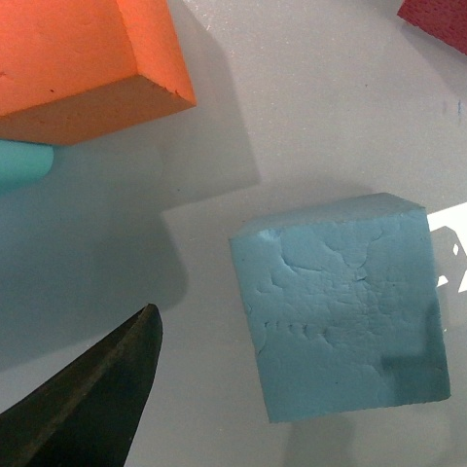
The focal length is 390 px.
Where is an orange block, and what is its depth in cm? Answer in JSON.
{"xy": [63, 57], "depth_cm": 11.0}
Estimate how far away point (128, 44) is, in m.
0.11
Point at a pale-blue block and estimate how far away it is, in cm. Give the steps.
Position in the image: (341, 310)
Opposite edges: (249, 322), (437, 293)
Size in the image = √((437 − 249)² + (322 − 293)²) = 190 px
Actual size ≈ 5.4 cm
Depth = focal length × actual size ÷ size in the image = 390 × 5.4 ÷ 190 = 11.1 cm
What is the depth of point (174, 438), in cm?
18.8
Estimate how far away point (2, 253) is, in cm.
18.1
